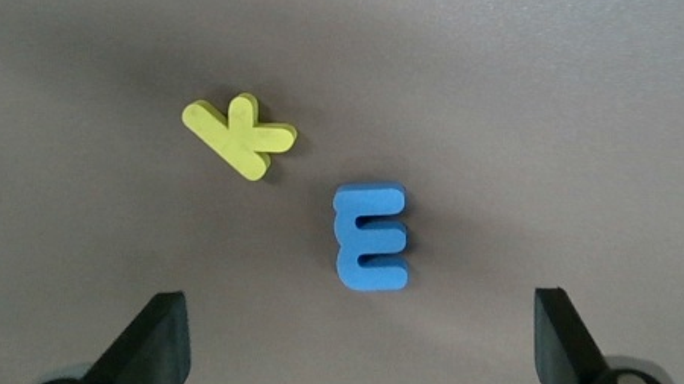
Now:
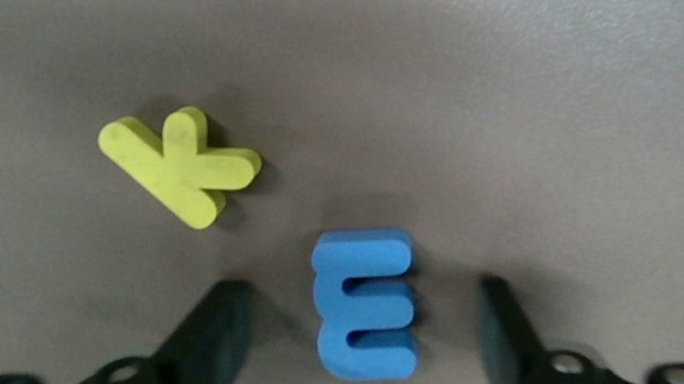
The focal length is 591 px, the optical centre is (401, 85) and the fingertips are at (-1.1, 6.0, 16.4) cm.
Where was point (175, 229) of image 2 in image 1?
[233, 181]
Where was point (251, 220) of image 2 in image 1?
[289, 174]
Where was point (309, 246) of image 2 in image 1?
[331, 193]
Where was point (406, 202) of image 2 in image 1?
[403, 163]
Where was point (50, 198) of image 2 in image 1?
[143, 158]
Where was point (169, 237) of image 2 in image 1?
[229, 187]
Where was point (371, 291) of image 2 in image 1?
[376, 226]
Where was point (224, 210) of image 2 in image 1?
[270, 167]
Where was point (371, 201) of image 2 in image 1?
[378, 161]
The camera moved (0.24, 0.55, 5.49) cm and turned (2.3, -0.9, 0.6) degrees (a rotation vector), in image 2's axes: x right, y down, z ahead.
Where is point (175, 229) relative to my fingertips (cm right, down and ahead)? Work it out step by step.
In image 1: (233, 181)
Lens distortion: small
Without the rotation = (233, 181) rotated by (-2.3, 0.9, -0.6) degrees = (243, 207)
Parallax in x = 243 − 175 = 68 px
Pixels from centre = 243 − 401 = -158 px
Depth = (focal length × move right − pixels from centre × move ahead) ÷ parallax = (591 × 0.24 − (-158) × 5.49) ÷ 68 = (141.84 − (-867.42)) ÷ 68 = 1009.26 ÷ 68 = 14.8 cm
Right of the camera = (x − centre x) × depth ÷ focal length = (175 − 401) × 14.8 ÷ 591 = -5.7 cm
Down from the camera = (y − centre y) × depth ÷ focal length = (229 − 85) × 14.8 ÷ 591 = 3.6 cm
Offset = (right, down, depth) − fingertips = (-5.7, 3.6, 14.8) − (-1.1, 6.0, 16.4) = (-4.6, -2.4, -1.6) cm
Between the fingers? no
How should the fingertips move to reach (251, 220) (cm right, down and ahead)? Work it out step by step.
In image 1: (289, 174)
Lens distortion: small
Without the rotation = (289, 174) rotated by (-2.3, 0.9, -0.6) degrees = (299, 199)
Parallax in x = 299 − 251 = 48 px
Pixels from centre = 299 − 401 = -102 px
Depth = (focal length × move right − pixels from centre × move ahead) ÷ parallax = (591 × 0.24 − (-102) × 5.49) ÷ 48 = (141.84 − (-559.98)) ÷ 48 = 701.82 ÷ 48 = 14.6 cm
Right of the camera = (x − centre x) × depth ÷ focal length = (251 − 401) × 14.6 ÷ 591 = -3.7 cm
Down from the camera = (y − centre y) × depth ÷ focal length = (220 − 85) × 14.6 ÷ 591 = 3.3 cm
Offset = (right, down, depth) − fingertips = (-3.7, 3.3, 14.6) − (-1.1, 6.0, 16.4) = (-2.6, -2.7, -1.8) cm
Between the fingers? no
